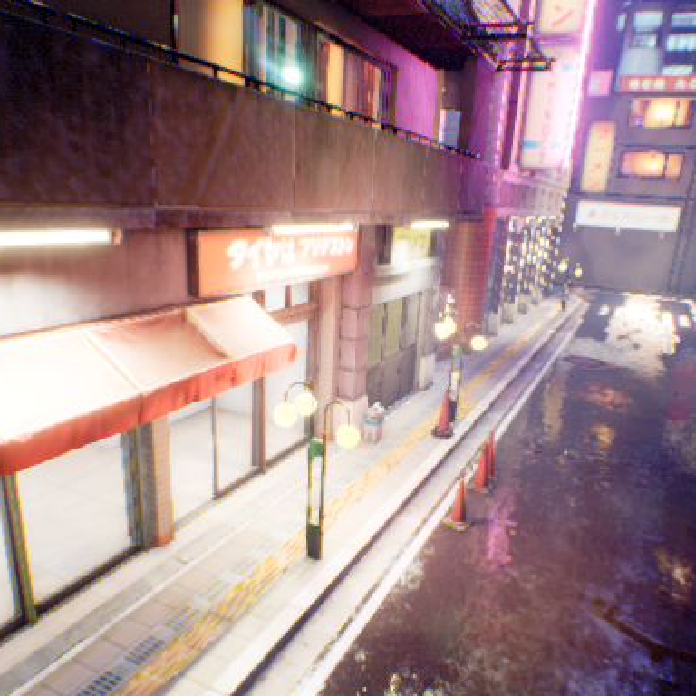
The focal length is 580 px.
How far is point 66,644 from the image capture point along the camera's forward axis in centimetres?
588

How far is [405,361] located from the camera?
44.8 ft

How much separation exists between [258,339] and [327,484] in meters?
3.34

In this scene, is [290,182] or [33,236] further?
[290,182]

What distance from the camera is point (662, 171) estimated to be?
36.3 metres

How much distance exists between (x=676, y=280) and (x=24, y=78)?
4021 cm

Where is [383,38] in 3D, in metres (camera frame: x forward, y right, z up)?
(10.65, 0.66, 5.39)

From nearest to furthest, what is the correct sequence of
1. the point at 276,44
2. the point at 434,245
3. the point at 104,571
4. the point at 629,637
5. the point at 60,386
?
the point at 60,386 → the point at 629,637 → the point at 104,571 → the point at 276,44 → the point at 434,245

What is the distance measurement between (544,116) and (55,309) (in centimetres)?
1597

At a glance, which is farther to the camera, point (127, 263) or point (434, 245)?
point (434, 245)

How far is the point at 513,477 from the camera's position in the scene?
34.3ft

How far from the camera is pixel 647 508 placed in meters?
9.52

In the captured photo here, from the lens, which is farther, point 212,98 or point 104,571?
point 104,571

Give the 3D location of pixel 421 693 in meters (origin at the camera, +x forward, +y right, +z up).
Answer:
(5.62, 0.75, -3.53)

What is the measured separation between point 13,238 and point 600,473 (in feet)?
33.5

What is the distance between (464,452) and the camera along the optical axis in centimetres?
1146

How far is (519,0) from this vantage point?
1631cm

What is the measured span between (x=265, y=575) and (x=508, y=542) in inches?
144

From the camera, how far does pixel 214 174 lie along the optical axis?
211 inches

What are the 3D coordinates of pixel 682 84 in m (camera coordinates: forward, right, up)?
(34.85, 20.09, 15.64)

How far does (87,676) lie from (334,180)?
5.94m

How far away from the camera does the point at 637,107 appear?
36759 millimetres

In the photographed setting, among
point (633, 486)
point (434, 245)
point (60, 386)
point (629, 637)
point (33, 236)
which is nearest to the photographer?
point (33, 236)
